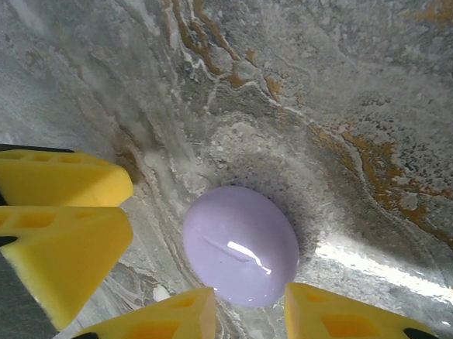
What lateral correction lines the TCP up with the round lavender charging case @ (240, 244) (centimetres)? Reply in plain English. I need to move sideways to line up with the round lavender charging case @ (240, 244), and the move is 0.3 cm left.
